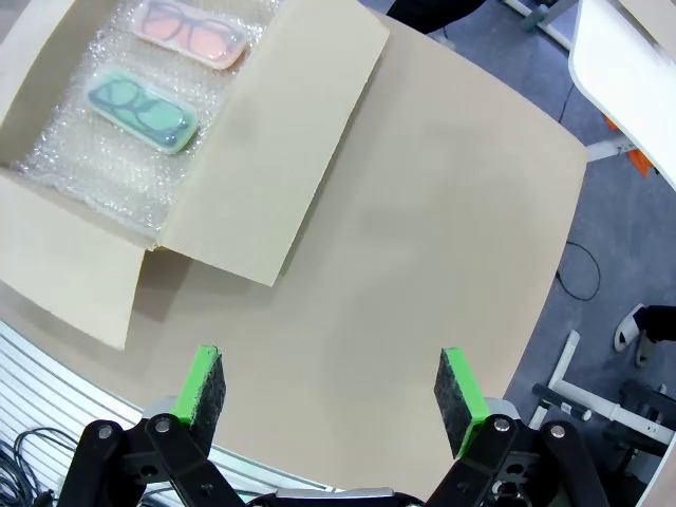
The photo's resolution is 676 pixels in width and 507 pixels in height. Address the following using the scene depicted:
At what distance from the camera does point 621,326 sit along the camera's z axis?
4.903 ft

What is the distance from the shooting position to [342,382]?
1.465 feet

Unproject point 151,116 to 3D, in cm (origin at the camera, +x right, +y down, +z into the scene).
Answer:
(-21.7, -16.7, 38.6)

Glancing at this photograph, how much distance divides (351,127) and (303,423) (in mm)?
364

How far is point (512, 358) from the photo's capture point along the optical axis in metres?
0.480

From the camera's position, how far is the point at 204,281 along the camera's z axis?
0.420 metres

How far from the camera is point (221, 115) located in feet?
1.064

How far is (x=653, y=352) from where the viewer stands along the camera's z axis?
4.995 ft

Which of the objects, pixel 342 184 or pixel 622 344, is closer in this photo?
pixel 342 184

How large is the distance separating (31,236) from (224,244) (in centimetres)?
21.3

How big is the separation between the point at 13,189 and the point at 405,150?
1.480ft

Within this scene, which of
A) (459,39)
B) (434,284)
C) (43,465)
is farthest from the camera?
(459,39)

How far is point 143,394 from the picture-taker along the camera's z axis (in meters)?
0.411

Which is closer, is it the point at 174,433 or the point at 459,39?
the point at 174,433

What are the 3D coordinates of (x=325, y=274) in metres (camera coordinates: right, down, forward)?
(-0.015, 0.015, 0.440)

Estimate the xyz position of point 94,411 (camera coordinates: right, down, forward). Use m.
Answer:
(-0.428, 0.263, 0.537)

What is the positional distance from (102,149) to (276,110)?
0.228 m

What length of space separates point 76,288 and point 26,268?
0.244ft

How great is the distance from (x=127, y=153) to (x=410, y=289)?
38.0 centimetres

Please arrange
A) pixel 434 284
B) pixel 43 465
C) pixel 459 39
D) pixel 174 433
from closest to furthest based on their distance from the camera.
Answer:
pixel 174 433, pixel 434 284, pixel 43 465, pixel 459 39

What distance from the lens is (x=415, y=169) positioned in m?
0.454

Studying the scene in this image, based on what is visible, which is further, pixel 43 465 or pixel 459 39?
pixel 459 39

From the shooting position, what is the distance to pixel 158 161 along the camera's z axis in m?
0.402
